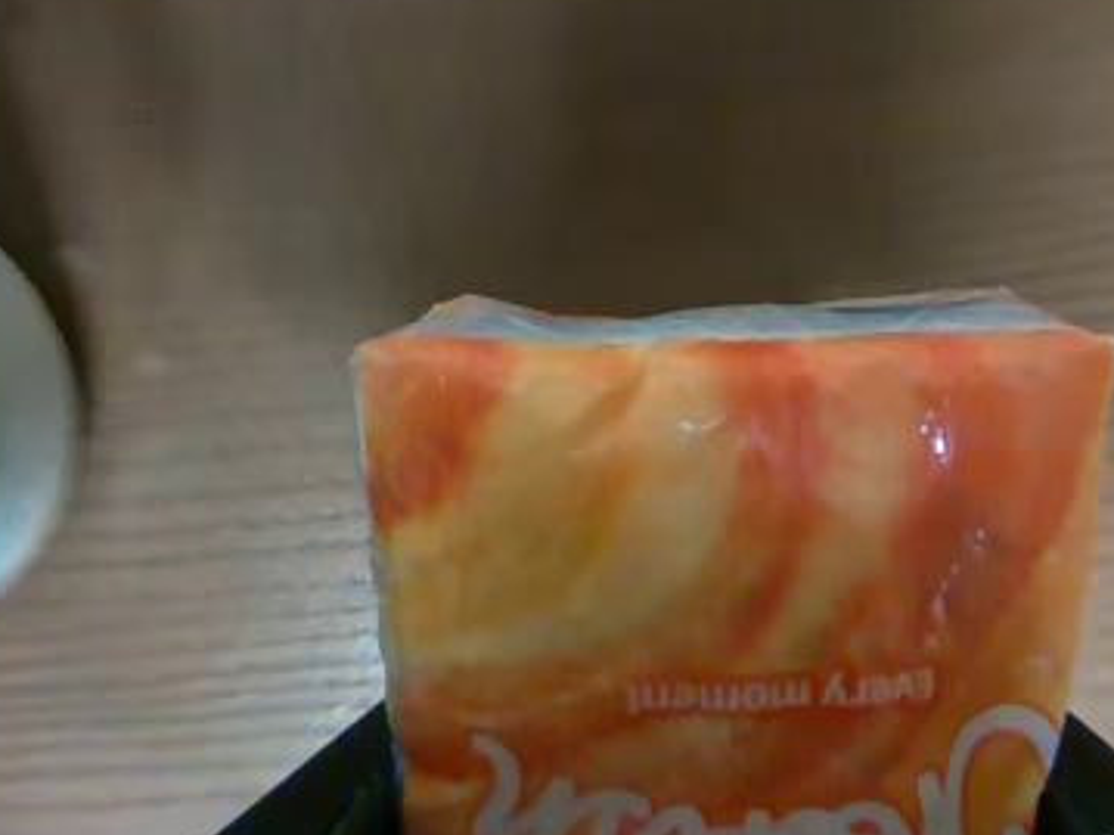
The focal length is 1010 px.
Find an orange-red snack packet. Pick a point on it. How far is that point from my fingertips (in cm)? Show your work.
Where the fingertips would meet: at (698, 722), depth ≈ 9.5 cm
Orange-red snack packet: at (733, 513), depth ≈ 6.4 cm
Forward = object depth - fingertip depth = 6.4 - 9.5 = -3.1 cm
Right of the fingertips ≈ 0.3 cm
Down from the fingertips ≈ -2.4 cm
Straight-line distance = √(forward² + right² + down²) = √((-3.1)² + 0.3² + (-2.4)²) = 3.9 cm
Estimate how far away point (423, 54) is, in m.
0.14
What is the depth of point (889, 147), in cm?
14.7
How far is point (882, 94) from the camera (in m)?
0.15
